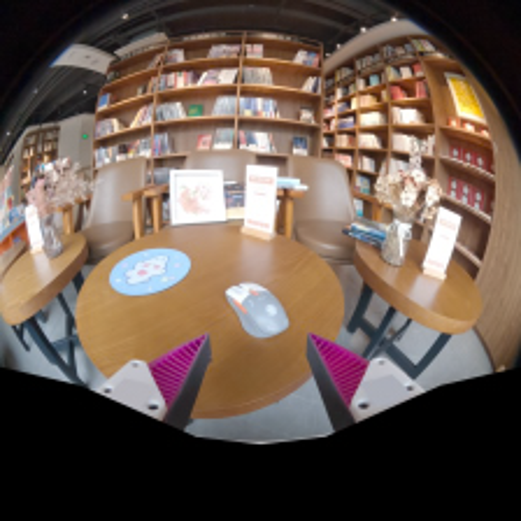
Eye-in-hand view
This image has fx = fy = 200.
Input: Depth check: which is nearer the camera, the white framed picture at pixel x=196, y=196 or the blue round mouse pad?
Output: blue round mouse pad
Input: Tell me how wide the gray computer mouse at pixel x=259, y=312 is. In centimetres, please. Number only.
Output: 6.0
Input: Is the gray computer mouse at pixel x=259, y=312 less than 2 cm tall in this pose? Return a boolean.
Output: False
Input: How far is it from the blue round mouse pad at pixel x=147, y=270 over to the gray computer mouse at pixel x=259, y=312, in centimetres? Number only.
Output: 28.6
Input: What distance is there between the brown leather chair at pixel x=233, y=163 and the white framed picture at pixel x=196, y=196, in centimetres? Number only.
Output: 33.4
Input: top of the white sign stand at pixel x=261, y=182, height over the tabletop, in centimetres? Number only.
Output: 19.8
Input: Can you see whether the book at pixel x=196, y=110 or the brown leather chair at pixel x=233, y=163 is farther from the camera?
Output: book
